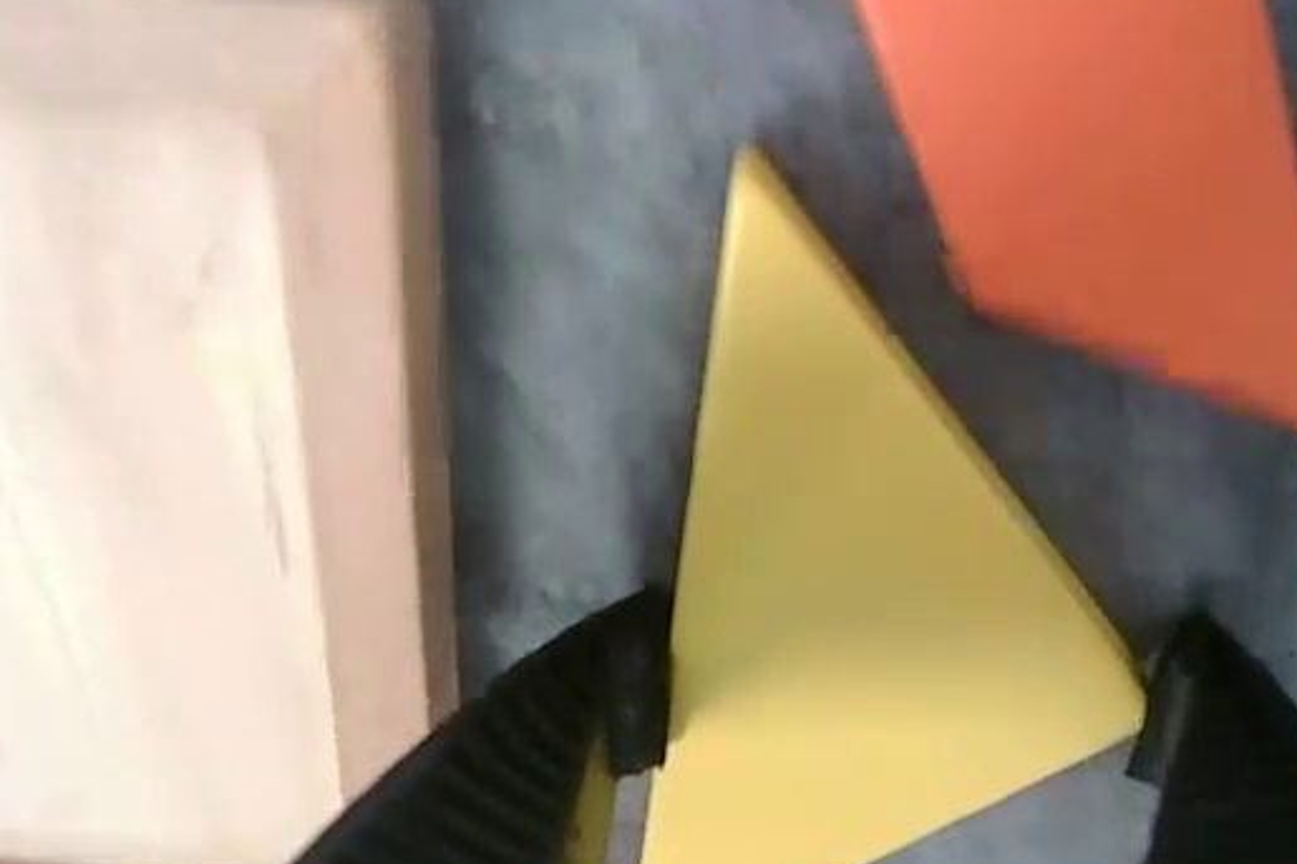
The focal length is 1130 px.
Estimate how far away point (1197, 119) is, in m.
0.080
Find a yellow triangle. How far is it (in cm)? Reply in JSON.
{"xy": [855, 610], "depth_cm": 11.0}
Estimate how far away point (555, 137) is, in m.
0.091
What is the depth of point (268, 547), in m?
0.113
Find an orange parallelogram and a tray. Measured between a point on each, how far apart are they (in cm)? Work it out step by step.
Orange parallelogram: pixel (1094, 104), depth ≈ 8.0 cm
Tray: pixel (376, 356), depth ≈ 9.5 cm
Offset across the image ≈ 5.8 cm
Depth offset = 9.5 − 8.0 = 1.5 cm
Straight-line distance = √(offset across the image² + depth offset²) = √(5.8² + 1.5²) = 6.0 cm
